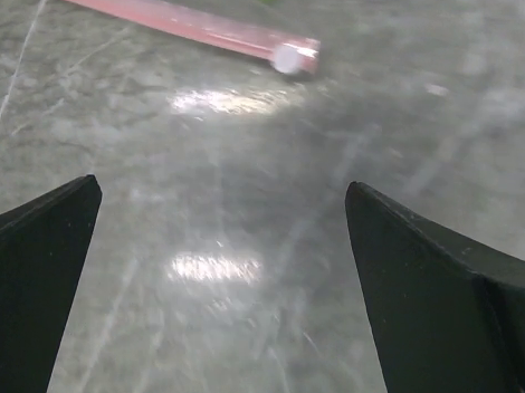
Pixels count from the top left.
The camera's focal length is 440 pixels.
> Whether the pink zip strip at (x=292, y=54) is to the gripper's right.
Yes
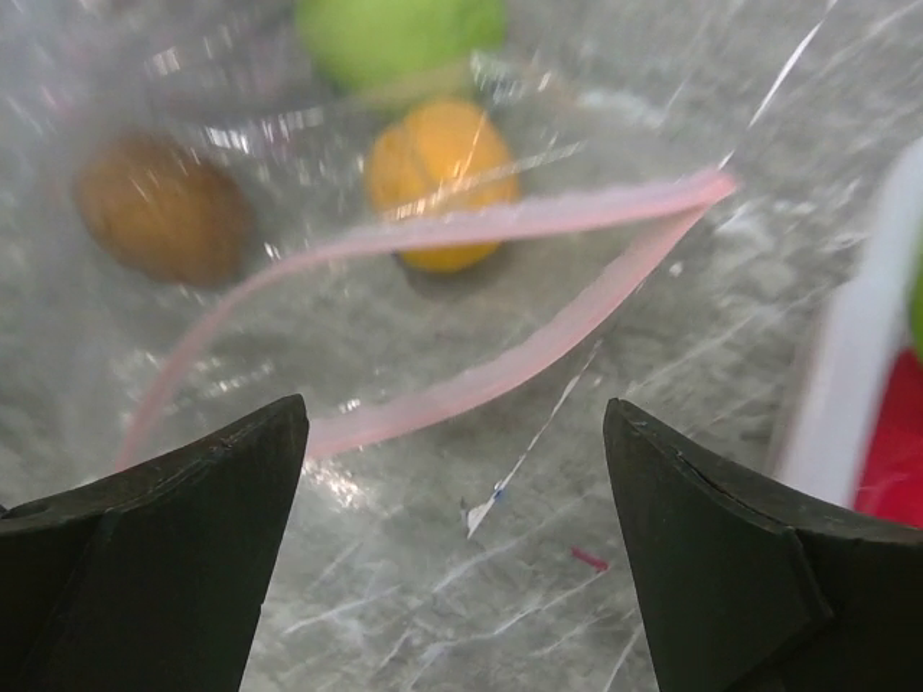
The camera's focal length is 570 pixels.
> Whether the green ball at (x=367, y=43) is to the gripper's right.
No
